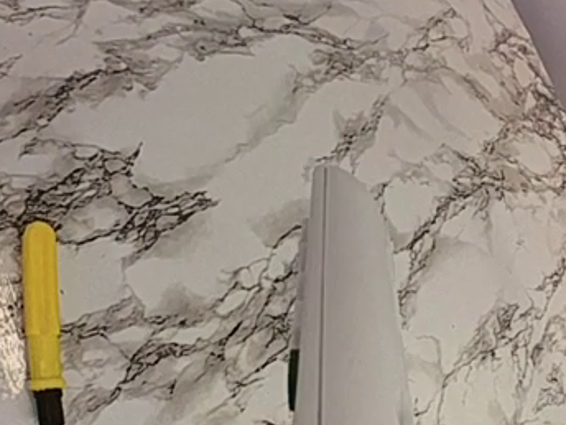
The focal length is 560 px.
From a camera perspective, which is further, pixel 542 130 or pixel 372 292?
pixel 542 130

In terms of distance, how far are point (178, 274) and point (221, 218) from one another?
47mm

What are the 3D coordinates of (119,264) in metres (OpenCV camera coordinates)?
(-0.089, 0.028, 0.293)

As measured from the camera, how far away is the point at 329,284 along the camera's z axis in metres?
0.106

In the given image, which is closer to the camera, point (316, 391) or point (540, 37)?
point (316, 391)

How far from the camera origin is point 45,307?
0.818 feet

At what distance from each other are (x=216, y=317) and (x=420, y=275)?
0.579 ft

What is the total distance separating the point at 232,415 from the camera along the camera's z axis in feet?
0.986

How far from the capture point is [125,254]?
297 mm

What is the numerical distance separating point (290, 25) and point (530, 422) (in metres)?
0.400

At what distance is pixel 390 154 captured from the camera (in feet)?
1.454

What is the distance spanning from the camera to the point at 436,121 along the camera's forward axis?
1.615 feet

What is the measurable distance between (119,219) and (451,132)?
33.0 cm

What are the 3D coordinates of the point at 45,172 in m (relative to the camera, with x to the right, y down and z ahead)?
(-0.130, -0.020, 0.284)

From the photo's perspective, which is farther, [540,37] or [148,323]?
[540,37]

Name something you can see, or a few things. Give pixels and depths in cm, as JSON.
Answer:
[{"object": "remote", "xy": [351, 369], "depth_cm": 8.8}]

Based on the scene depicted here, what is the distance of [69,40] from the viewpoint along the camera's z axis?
313 millimetres

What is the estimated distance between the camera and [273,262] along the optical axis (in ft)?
1.145
